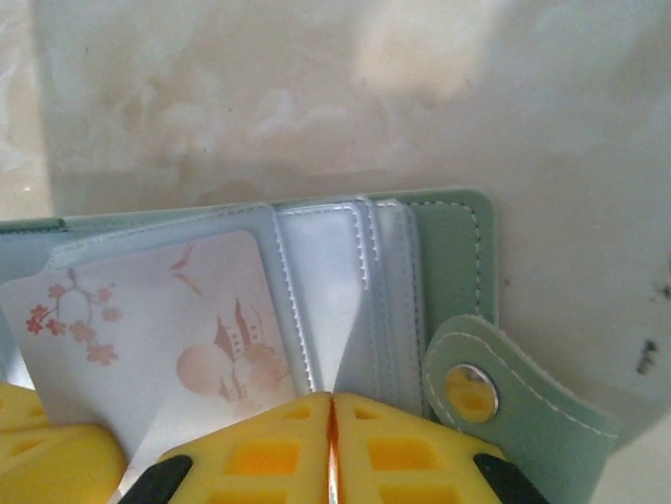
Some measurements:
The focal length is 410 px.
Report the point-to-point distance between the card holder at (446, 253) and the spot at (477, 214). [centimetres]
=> 0.9 cm
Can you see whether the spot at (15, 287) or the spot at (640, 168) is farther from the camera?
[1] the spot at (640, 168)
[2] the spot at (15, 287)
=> 2
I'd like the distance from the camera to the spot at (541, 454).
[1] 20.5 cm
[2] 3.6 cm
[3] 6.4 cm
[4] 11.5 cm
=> 3
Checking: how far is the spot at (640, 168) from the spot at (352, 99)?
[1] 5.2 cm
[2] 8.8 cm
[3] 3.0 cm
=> 1
